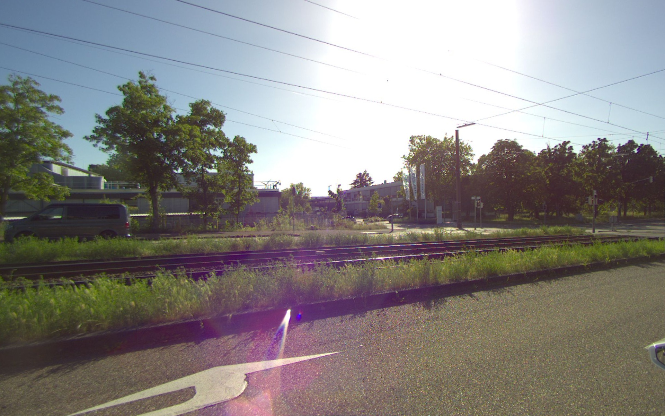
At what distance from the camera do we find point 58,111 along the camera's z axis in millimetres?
24263

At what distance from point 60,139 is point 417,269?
87.7 ft

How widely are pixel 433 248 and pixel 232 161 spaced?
21128 mm

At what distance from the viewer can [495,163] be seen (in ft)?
174

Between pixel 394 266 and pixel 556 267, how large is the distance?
4610 mm

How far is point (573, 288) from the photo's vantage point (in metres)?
6.37

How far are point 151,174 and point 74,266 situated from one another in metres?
15.2

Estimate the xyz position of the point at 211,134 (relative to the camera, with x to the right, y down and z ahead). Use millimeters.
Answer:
(-10612, -6301, 29329)

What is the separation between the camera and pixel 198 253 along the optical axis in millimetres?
10618

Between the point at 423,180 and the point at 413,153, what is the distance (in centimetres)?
858

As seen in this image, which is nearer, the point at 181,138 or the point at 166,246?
the point at 166,246

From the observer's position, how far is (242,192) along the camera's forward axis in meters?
28.3

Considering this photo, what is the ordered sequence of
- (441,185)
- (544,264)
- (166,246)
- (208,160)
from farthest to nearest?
(441,185) → (208,160) → (166,246) → (544,264)

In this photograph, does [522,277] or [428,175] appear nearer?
[522,277]

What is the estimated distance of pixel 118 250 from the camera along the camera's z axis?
1049 centimetres

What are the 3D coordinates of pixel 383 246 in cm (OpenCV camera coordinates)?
(204, 145, 1429)

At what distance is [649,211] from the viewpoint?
2715 inches

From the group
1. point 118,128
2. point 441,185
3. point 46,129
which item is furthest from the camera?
point 441,185

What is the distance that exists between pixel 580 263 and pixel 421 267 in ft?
17.6

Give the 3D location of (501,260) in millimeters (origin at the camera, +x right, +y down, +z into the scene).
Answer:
(3737, 1076, 7662)

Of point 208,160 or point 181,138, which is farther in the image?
point 208,160

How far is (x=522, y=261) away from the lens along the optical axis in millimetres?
7975

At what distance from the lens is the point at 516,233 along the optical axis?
20.6 metres
